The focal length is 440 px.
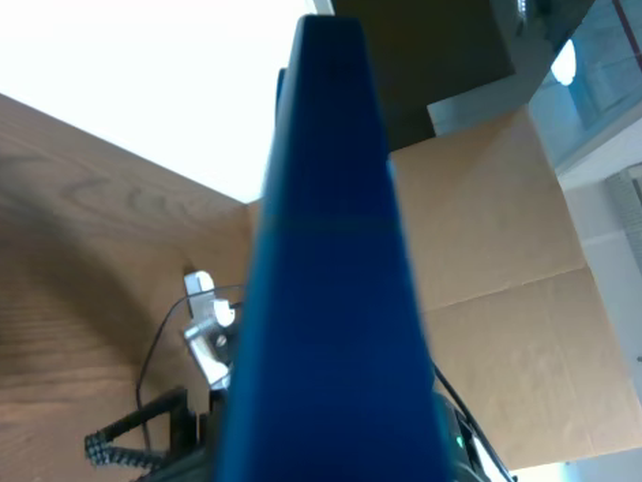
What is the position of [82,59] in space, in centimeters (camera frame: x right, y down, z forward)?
(-26.0, -19.8, 47.8)

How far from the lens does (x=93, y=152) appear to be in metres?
0.629

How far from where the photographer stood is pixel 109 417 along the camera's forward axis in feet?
1.669

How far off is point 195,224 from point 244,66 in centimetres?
39.2

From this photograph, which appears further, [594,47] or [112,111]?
[594,47]

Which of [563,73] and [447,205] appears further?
[563,73]

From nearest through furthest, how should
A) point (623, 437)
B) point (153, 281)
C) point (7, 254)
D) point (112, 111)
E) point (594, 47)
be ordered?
1. point (7, 254)
2. point (112, 111)
3. point (153, 281)
4. point (623, 437)
5. point (594, 47)

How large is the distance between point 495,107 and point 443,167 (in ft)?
0.645

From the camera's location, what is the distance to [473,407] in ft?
3.427

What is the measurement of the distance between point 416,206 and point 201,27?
28.91 inches

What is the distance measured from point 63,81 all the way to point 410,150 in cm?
80.9

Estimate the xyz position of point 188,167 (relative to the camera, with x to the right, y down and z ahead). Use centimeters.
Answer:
(-26.1, -14.5, 87.3)

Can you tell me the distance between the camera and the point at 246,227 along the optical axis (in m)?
1.194

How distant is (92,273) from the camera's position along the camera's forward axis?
55.3cm

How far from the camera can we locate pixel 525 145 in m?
1.054

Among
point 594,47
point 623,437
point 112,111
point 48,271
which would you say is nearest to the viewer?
point 48,271

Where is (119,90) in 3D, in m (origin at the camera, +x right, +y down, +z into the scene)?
(-0.255, -0.189, 0.556)

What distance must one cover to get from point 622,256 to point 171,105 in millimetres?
3541

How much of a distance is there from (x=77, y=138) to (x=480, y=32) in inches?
28.58

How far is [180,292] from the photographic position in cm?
74.9

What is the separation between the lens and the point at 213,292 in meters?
0.796

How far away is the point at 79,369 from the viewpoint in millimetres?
485
